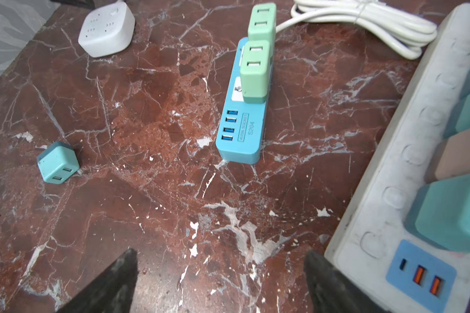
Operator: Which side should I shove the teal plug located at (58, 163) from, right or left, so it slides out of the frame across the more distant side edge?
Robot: Left
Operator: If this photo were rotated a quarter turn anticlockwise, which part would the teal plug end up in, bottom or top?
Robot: Bottom
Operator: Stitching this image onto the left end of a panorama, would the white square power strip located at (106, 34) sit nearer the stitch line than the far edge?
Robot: No
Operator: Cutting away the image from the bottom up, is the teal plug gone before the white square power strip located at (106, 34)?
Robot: Yes
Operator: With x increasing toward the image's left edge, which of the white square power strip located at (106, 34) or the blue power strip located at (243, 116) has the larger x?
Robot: The white square power strip
